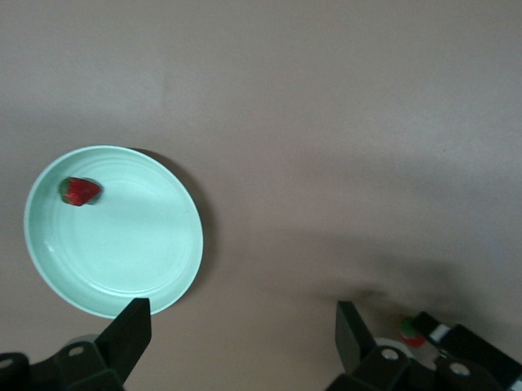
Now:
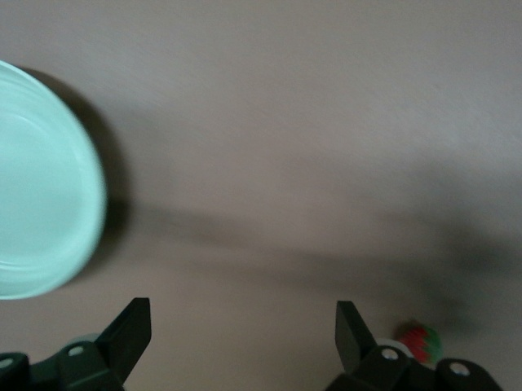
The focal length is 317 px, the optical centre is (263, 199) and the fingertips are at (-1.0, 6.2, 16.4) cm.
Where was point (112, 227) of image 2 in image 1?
[206, 254]
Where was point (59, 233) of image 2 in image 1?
[170, 261]
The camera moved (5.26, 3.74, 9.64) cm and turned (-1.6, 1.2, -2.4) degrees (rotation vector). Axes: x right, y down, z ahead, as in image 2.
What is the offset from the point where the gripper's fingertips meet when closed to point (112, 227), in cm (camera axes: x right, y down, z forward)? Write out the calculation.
Match in image 1: (206, 254)
Lens distortion: small
Without the rotation = (206, 254) rotated by (1.6, -1.2, 2.4) degrees = (197, 243)
Shift in x = 197 − 112 = 85 px
Pixels from centre = 197 − 263 = -66 px
Depth = (focal length × move right − pixels from centre × move ahead) / shift = (317 × 5.26 − (-66) × 9.64) / 85 = (1667.42 − (-636.24)) / 85 = 2303.66 / 85 = 27.1 cm
Right of the camera ≈ -13.1 cm
Down from the camera ≈ 2.5 cm
From the fingertips = (right, down, depth) − fingertips = (-13.1, 2.5, 27.1) − (-1.0, 6.2, 16.4) = (-12.1, -3.7, 10.7) cm
Between the fingers? no
